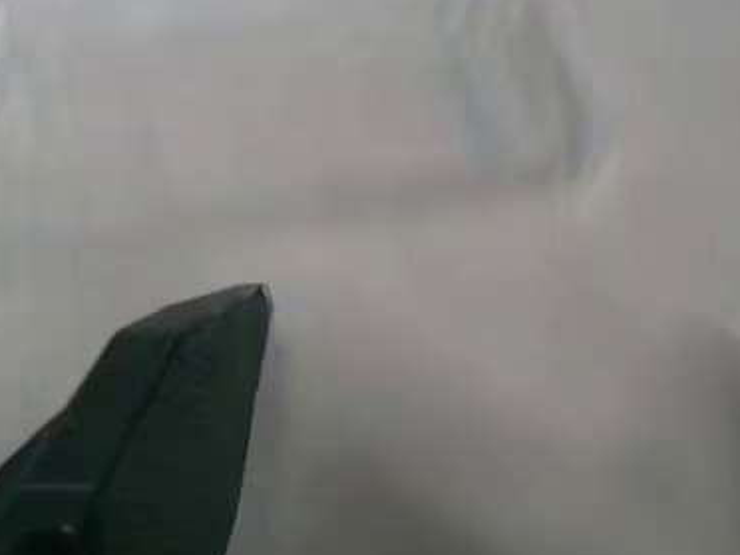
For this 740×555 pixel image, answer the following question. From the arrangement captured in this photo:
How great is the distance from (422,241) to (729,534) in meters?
0.062

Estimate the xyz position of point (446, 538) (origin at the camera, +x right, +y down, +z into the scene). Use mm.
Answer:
(10, 33, 100)

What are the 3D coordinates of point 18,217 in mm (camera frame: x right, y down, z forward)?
(-57, -10, 137)

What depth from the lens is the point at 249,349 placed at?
0.095m

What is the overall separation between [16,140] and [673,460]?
12.1 cm

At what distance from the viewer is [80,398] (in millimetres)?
71

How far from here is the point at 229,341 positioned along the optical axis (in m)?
0.087

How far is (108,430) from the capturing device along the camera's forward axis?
66 mm

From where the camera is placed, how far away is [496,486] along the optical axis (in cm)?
10.3

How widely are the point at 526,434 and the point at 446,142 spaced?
2.23 inches

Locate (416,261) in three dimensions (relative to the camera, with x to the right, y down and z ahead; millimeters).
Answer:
(8, -2, 124)

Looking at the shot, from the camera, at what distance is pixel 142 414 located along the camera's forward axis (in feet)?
0.222

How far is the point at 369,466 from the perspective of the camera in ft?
0.339

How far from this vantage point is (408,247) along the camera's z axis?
0.126 metres

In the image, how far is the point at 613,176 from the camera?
0.429ft

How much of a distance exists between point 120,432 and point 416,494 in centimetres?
4.7
